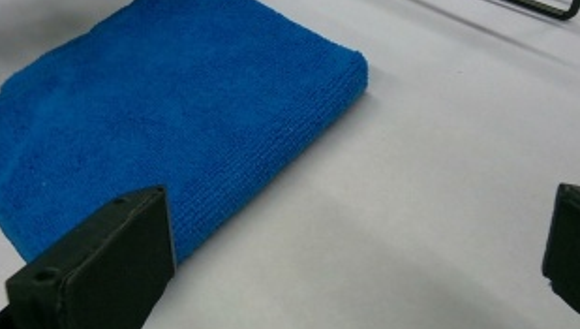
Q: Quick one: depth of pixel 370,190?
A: 6.2 in.
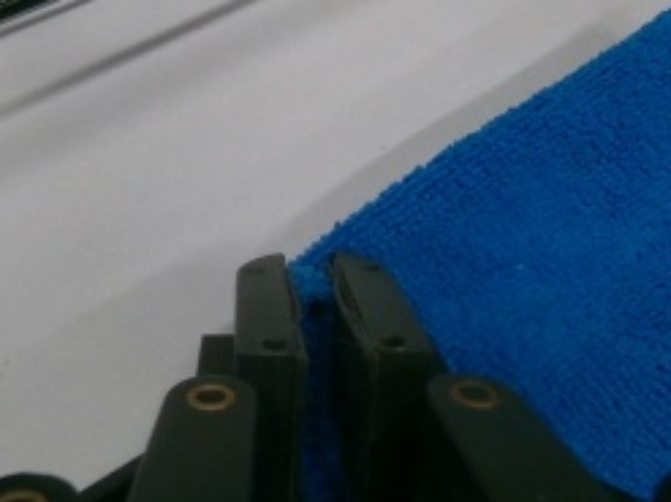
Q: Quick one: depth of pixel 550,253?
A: 4.3 in.
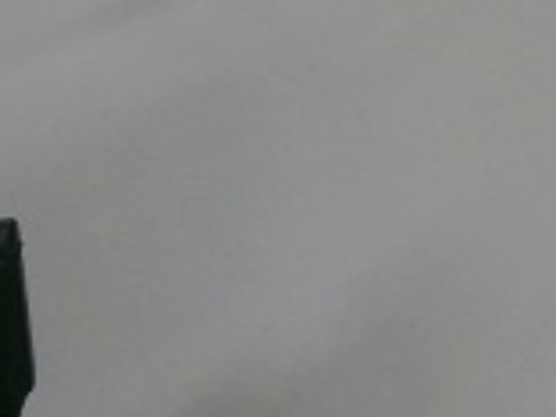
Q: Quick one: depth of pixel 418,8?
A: 8.7 in.
